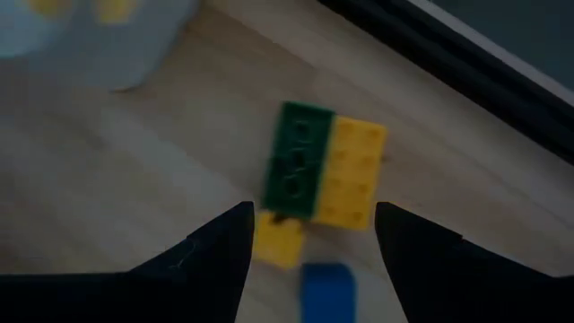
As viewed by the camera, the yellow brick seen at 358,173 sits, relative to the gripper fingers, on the right.
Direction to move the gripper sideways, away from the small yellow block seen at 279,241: right.
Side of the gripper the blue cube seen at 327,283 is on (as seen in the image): right
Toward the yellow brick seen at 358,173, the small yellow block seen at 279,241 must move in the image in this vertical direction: up.
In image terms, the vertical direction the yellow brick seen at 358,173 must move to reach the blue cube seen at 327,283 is down.
